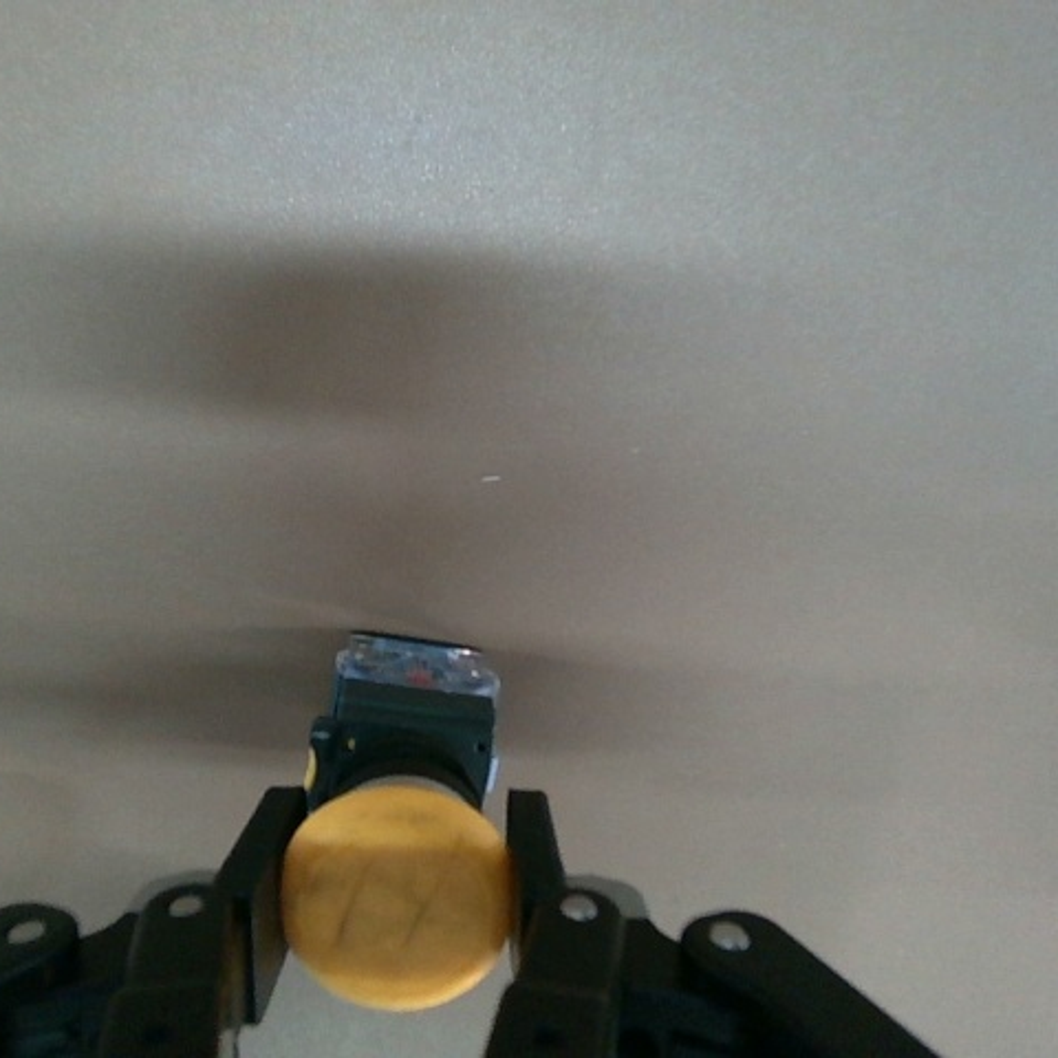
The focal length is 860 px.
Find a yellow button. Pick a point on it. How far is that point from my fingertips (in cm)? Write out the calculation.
Where the fingertips would meet: pixel (410, 843), depth ≈ 16.4 cm
Yellow button: pixel (395, 887), depth ≈ 13.2 cm
Forward = object depth - fingertip depth = 13.2 - 16.4 = -3.2 cm
Right of the fingertips ≈ 0.0 cm
Down from the fingertips ≈ -0.5 cm
Total distance = √(forward² + right² + down²) = √((-3.2)² + 0.0² + (-0.5)²) = 3.2 cm
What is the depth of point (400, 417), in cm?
18.8
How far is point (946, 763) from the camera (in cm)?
22.7
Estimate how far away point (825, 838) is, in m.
0.232
